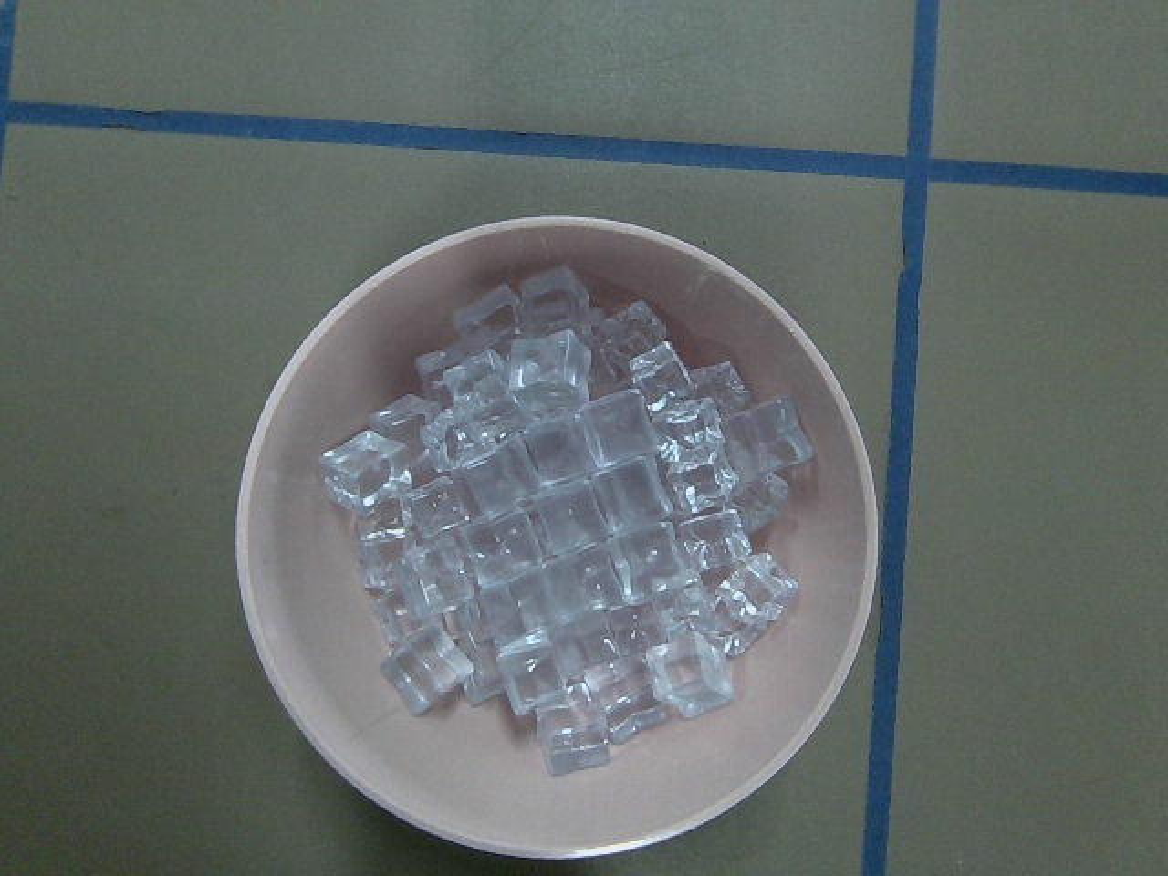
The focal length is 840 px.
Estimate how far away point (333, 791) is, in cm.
36.0
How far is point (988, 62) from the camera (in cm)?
36.5
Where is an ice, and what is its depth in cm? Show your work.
Position in the image: (427, 665)
Edge pixels: (398, 691), (453, 644)
Apparent span = sqrt((453 - 398)**2 + (691 - 644)**2) = 72 px
Physical span ~ 2.6 cm
Distance from the camera = focal length * physical span / apparent span = 840 * 2.6 / 72 = 30.3 cm
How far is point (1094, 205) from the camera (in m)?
0.363
